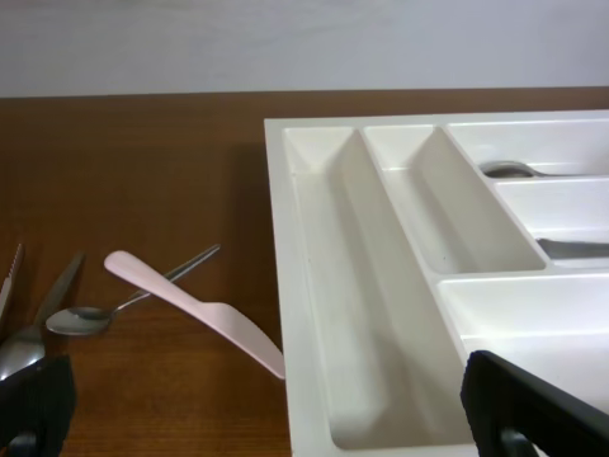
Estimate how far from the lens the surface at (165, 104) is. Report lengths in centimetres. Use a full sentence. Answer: In this image, the depth of the surface at (165, 104) is roughly 55.6 cm.
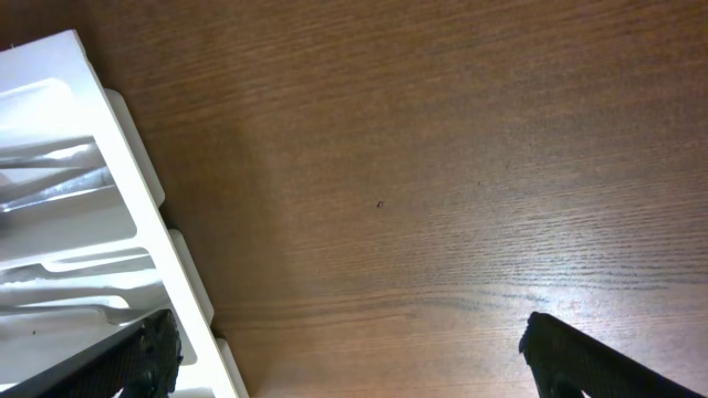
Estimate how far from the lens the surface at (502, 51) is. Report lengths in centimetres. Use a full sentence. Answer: In this image, the depth of the surface at (502, 51) is roughly 20.8 cm.
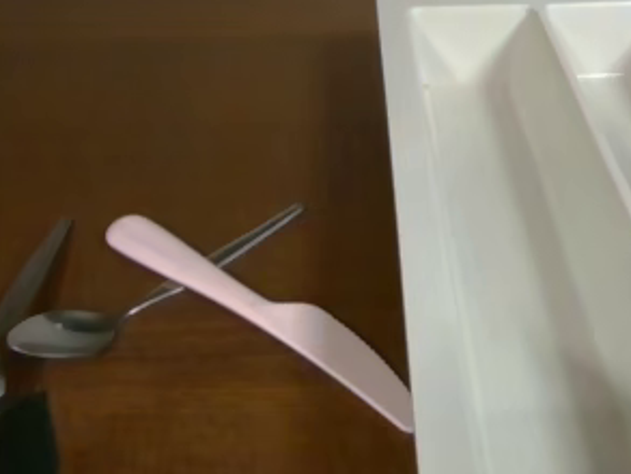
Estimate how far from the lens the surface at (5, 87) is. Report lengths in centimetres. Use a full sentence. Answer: In this image, the depth of the surface at (5, 87) is roughly 45.4 cm.
